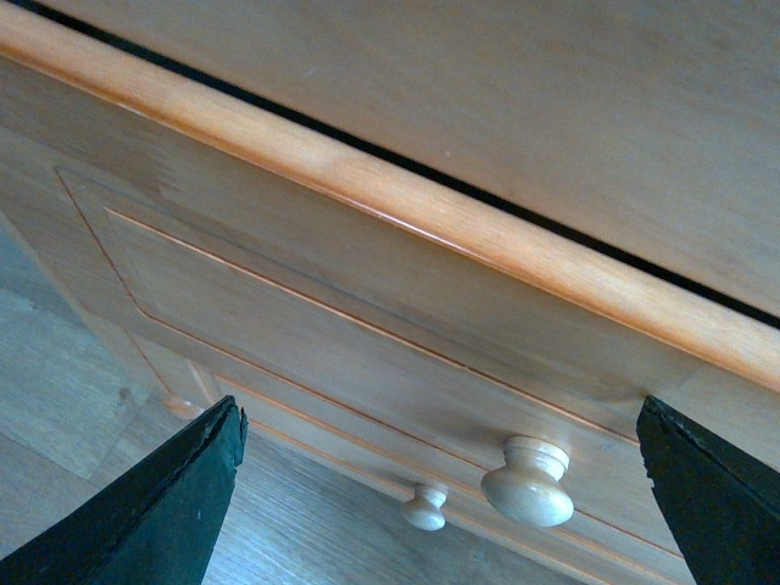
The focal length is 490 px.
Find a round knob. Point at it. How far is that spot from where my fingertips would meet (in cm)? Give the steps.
Where the fingertips would meet: pixel (429, 407), depth ≈ 10.0 cm
Round knob: pixel (527, 482), depth ≈ 12.1 cm
Forward = object depth − fingertip depth = 12.1 − 10.0 = 2.1 cm
Right of the fingertips ≈ 2.6 cm
Down from the fingertips ≈ 2.4 cm
Straight-line distance = √(forward² + right² + down²) = √(2.1² + 2.6² + 2.4²) = 4.1 cm
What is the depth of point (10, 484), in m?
0.406
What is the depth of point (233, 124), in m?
0.082
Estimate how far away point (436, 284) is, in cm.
8.7
